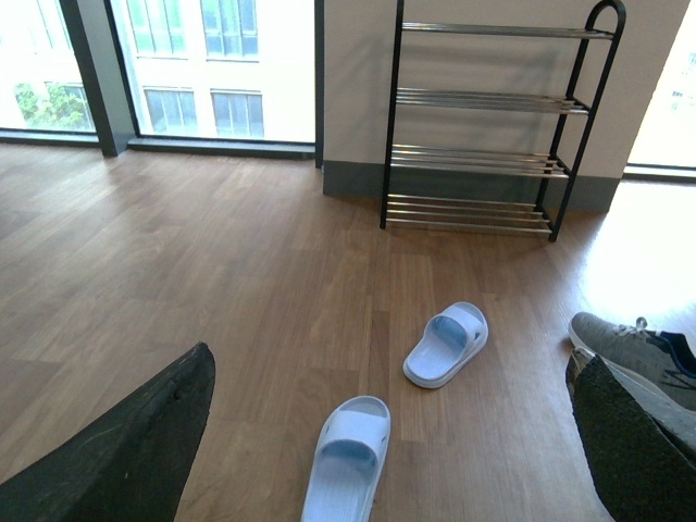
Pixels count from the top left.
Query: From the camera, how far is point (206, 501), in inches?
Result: 23.0 in
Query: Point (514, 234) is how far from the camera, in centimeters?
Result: 121.7 cm
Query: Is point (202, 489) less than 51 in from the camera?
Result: yep
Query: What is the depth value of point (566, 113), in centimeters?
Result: 117.2 cm
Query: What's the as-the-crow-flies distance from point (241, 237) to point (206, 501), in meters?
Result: 0.731 m
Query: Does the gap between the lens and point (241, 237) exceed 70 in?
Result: nope
